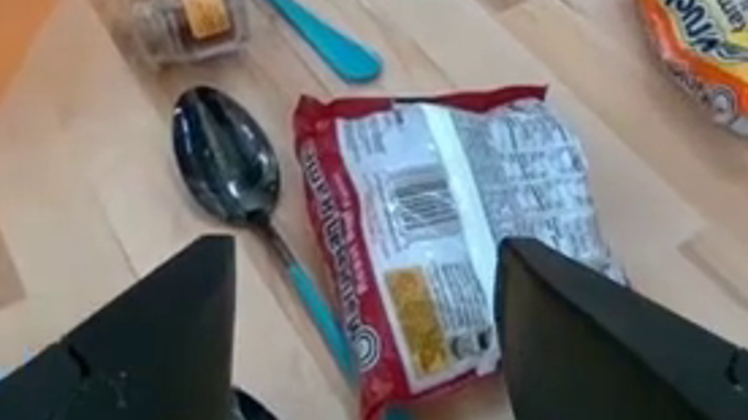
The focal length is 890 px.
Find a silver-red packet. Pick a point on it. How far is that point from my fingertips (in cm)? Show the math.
Where the fingertips would meet: at (369, 271), depth ≈ 10.9 cm
Silver-red packet: at (434, 239), depth ≈ 32.7 cm
Ahead = object depth - fingertip depth = 32.7 - 10.9 = 21.8 cm
Right of the fingertips ≈ 4.5 cm
Down from the fingertips ≈ 2.5 cm
Total distance = √(ahead² + right² + down²) = √(21.8² + 4.5² + 2.5²) = 22.4 cm
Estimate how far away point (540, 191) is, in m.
0.336
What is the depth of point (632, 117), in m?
0.412
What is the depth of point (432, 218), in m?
0.331
